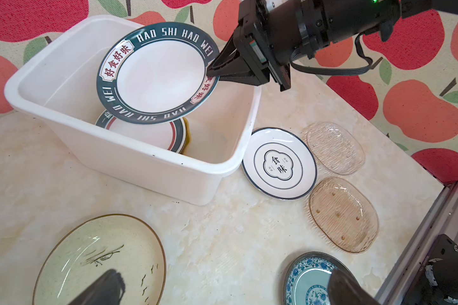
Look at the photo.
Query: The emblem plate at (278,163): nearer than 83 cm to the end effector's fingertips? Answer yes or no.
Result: Yes
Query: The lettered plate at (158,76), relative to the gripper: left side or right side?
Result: Left
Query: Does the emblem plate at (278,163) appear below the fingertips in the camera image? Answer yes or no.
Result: No
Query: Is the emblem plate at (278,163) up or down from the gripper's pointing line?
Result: Down
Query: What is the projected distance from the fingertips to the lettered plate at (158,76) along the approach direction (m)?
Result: Approximately 0.277 m
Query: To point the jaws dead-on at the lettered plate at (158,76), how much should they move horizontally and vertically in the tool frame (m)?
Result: Left 0.094 m, then up 0.045 m
